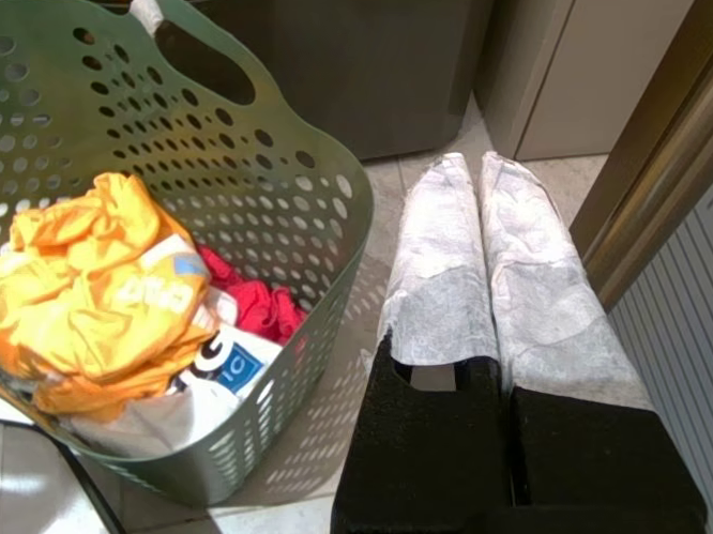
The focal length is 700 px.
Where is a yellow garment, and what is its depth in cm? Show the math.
Location: (85, 305)
Edge pixels: (43, 209), (145, 396)
Size in the image = sqrt((145 - 43)^2 + (396 - 209)^2) = 213 px
Real size ≈ 21.0 cm
Depth = focal length * real size / size in the image = 700 * 21.0 / 213 = 69.0 cm
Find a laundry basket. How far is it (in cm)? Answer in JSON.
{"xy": [36, 100], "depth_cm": 64.3}
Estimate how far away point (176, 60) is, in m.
0.578
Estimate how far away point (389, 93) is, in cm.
79.3
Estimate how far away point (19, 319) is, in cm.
63.4
